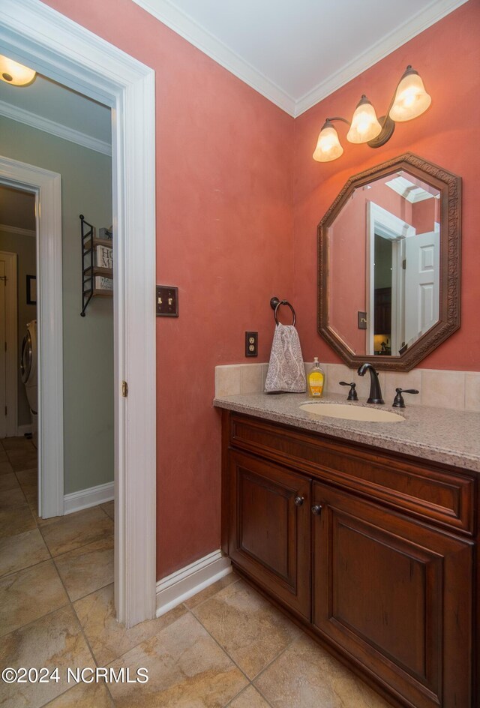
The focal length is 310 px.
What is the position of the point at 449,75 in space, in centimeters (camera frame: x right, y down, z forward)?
(85, -113, 125)

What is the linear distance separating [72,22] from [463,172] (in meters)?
1.52

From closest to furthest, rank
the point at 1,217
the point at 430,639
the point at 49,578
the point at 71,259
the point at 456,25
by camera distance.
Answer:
the point at 430,639
the point at 456,25
the point at 49,578
the point at 71,259
the point at 1,217

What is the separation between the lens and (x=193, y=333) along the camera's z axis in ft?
4.60

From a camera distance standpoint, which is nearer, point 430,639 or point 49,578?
point 430,639

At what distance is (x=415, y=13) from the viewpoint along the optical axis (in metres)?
1.32

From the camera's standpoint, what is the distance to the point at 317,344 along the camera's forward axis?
1.75m

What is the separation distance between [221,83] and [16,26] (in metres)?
0.86

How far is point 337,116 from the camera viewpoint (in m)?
1.64

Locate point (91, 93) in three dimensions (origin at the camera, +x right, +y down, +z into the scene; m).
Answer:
(-0.57, -1.01, 1.19)

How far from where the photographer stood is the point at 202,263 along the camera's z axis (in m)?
1.42

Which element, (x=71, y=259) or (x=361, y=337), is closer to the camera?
(x=361, y=337)

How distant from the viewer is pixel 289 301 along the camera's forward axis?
6.09ft

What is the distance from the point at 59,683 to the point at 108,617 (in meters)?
0.26

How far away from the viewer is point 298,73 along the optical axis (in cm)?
162

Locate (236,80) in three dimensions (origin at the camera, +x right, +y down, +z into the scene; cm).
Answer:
(-2, -138, 155)

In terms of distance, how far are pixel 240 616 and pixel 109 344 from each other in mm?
1838

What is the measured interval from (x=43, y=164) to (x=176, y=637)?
267 cm

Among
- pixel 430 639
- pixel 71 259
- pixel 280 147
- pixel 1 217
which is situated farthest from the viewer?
pixel 1 217

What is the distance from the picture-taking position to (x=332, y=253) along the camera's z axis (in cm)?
168

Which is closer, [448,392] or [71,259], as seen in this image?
[448,392]

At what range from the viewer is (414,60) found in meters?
1.35

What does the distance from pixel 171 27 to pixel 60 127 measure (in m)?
1.14
